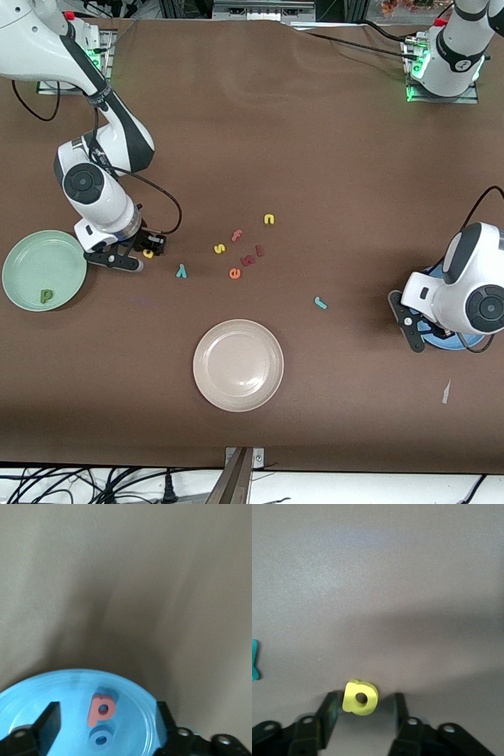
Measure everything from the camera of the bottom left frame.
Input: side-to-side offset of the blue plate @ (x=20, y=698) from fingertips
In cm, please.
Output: Left 8.0 cm.
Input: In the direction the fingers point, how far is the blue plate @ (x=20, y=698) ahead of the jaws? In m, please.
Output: 0.017 m.
